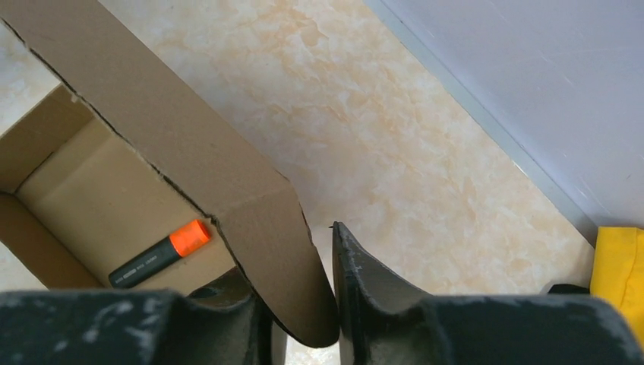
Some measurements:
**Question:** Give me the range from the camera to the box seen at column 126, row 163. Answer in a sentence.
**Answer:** The box seen at column 126, row 163 has a depth from the camera of 36.2 centimetres.

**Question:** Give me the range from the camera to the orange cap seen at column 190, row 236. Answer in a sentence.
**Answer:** The orange cap seen at column 190, row 236 has a depth from the camera of 33.4 centimetres.

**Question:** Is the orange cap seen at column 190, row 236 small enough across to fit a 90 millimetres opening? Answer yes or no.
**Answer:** Yes.

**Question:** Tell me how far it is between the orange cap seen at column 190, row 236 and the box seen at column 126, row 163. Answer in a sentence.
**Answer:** A string stretched from the orange cap seen at column 190, row 236 to the box seen at column 126, row 163 would measure 11.7 centimetres.

